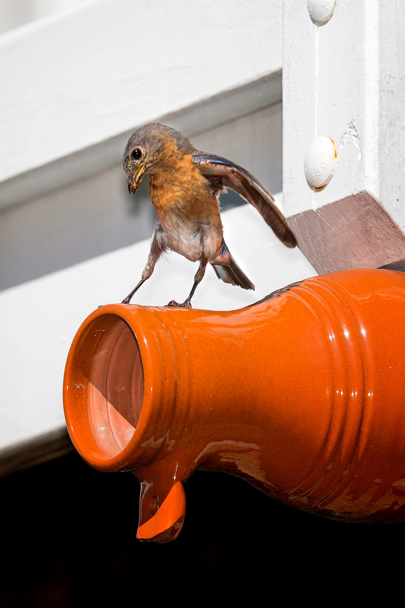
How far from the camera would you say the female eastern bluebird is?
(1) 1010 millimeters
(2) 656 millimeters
2
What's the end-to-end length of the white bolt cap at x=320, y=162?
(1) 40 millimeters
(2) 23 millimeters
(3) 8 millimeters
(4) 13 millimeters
1
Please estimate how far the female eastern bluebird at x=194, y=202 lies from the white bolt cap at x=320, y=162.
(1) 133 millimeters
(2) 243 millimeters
1
